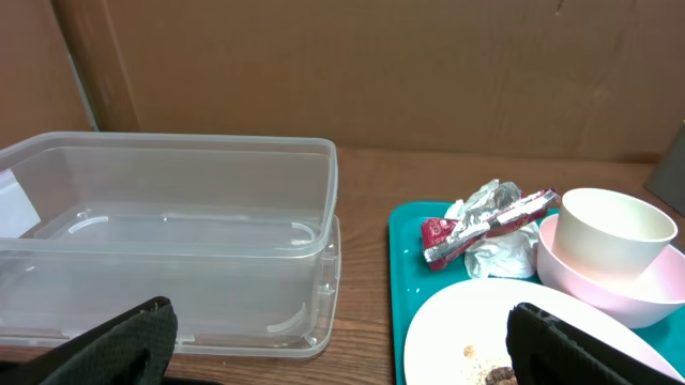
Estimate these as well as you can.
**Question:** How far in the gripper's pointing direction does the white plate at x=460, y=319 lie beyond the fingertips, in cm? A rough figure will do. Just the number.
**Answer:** 14

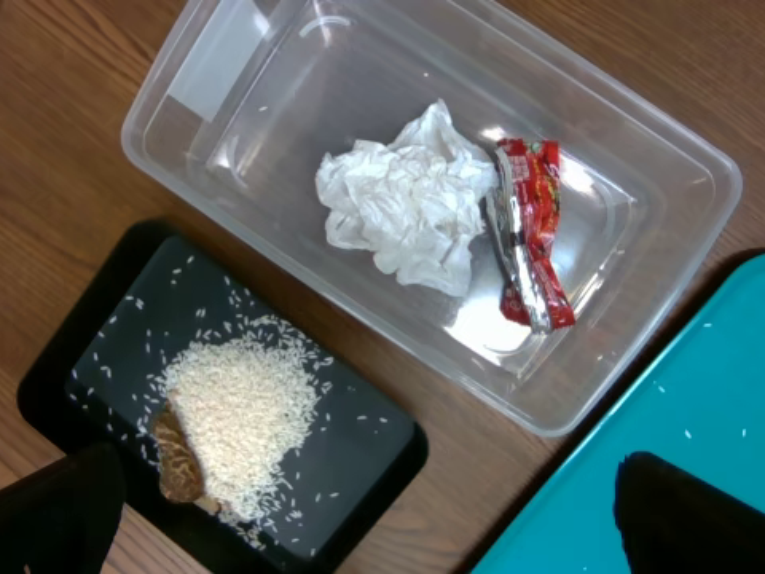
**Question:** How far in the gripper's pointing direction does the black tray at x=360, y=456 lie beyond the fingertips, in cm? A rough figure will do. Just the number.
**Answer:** 24

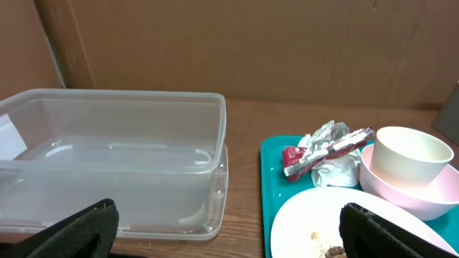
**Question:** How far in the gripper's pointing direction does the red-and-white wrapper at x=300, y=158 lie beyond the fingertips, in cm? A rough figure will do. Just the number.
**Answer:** 21

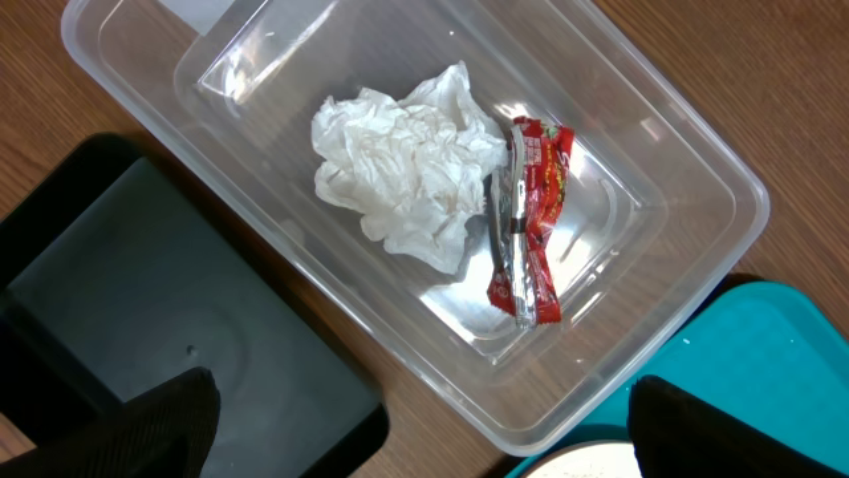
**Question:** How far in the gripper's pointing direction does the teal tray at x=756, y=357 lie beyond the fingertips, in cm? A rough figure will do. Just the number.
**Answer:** 18

